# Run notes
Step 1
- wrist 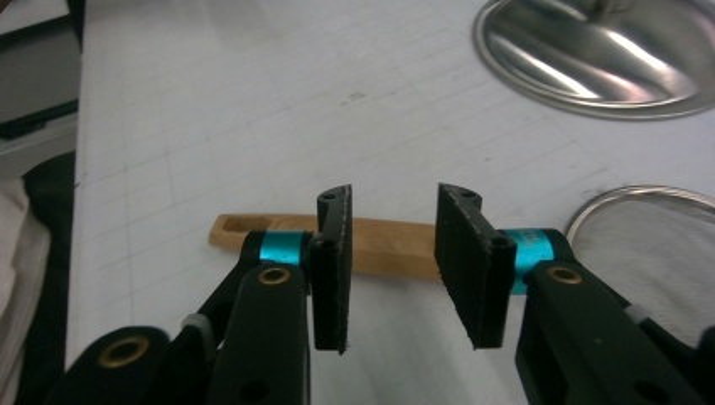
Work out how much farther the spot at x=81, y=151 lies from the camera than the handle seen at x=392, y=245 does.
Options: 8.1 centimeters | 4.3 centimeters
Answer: 8.1 centimeters
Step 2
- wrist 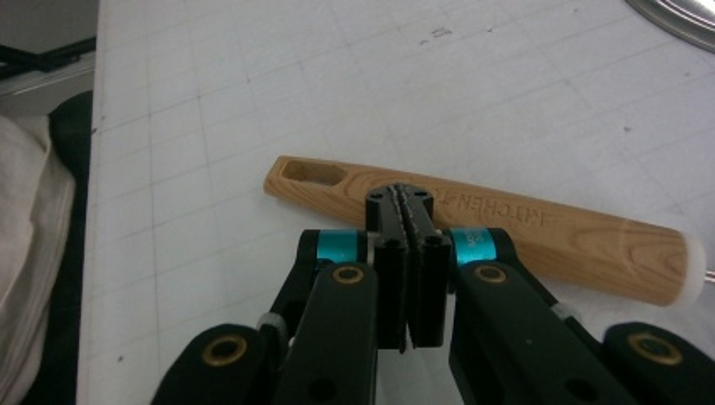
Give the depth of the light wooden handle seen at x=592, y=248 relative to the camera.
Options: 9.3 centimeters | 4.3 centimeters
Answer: 9.3 centimeters
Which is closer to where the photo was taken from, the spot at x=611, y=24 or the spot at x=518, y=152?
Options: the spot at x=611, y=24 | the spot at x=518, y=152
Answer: the spot at x=518, y=152
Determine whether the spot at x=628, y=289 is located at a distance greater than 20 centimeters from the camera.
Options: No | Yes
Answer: No
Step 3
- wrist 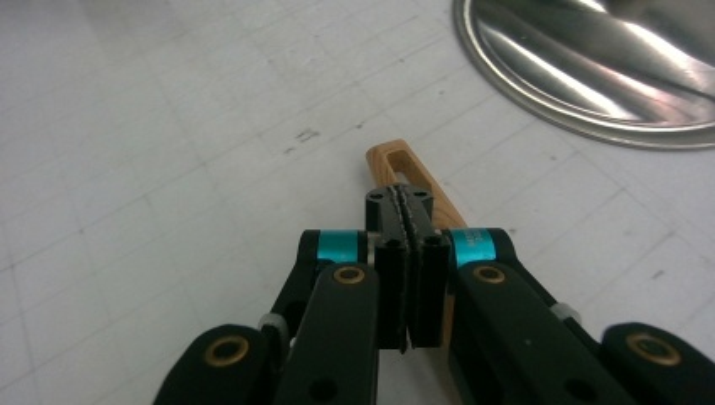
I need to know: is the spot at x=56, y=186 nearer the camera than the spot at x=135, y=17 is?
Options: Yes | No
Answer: Yes
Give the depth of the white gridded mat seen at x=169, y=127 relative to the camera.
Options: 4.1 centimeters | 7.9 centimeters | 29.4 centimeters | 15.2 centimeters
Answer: 15.2 centimeters
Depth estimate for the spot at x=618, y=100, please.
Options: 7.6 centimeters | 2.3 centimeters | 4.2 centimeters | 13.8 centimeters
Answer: 13.8 centimeters
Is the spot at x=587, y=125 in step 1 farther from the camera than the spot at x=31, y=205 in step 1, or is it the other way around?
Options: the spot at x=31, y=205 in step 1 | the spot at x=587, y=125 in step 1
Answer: the spot at x=31, y=205 in step 1
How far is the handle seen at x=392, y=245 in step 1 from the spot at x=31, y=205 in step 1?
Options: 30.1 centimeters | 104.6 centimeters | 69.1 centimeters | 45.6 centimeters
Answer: 30.1 centimeters
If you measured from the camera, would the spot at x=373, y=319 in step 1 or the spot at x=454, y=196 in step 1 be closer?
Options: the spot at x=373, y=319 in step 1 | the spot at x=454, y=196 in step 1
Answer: the spot at x=454, y=196 in step 1
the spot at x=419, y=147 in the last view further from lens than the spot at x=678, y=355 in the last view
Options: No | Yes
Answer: Yes
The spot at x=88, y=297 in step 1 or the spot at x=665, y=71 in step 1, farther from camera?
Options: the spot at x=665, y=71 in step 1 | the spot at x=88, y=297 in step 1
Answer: the spot at x=665, y=71 in step 1
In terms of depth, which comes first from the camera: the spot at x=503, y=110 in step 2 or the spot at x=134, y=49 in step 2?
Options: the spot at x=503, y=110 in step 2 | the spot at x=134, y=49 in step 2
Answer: the spot at x=503, y=110 in step 2
